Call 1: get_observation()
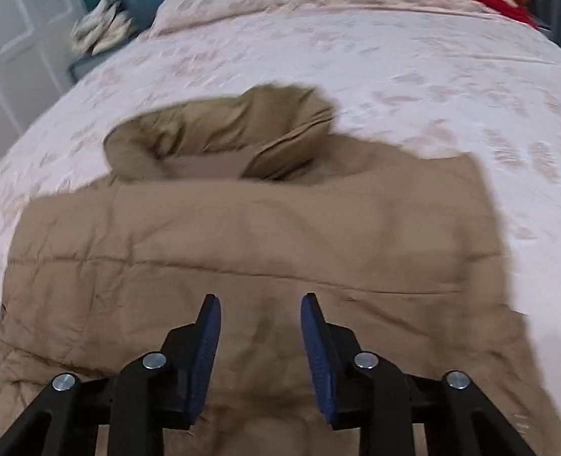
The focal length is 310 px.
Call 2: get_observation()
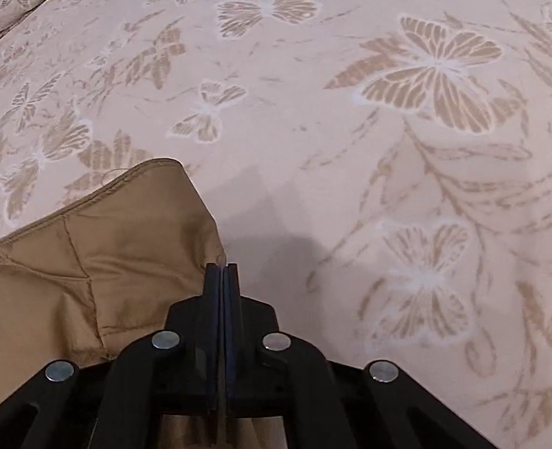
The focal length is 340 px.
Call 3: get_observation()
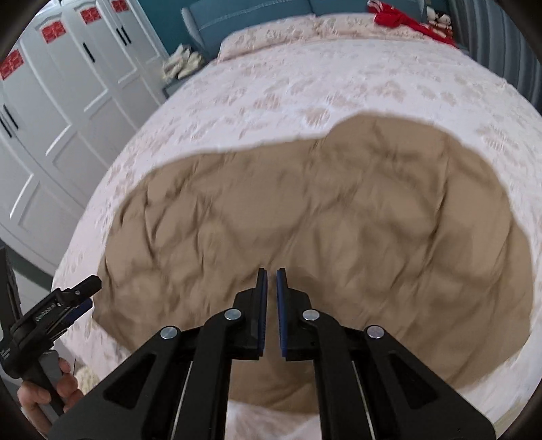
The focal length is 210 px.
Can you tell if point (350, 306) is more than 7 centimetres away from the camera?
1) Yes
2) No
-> 1)
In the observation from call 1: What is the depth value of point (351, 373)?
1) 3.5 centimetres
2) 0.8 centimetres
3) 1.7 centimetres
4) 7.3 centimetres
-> 4)
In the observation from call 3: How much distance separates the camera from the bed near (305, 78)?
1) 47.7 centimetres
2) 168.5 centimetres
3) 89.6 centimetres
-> 1)
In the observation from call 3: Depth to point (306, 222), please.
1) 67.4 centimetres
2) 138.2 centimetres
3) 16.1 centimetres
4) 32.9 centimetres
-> 3)
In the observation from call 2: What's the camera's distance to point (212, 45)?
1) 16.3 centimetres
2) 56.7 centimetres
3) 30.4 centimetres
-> 3)
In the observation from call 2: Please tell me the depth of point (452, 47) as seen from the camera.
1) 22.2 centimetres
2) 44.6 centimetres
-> 1)
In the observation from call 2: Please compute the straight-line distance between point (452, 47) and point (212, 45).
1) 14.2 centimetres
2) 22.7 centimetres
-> 2)
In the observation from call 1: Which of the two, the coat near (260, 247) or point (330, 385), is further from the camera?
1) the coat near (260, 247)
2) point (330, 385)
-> 1)
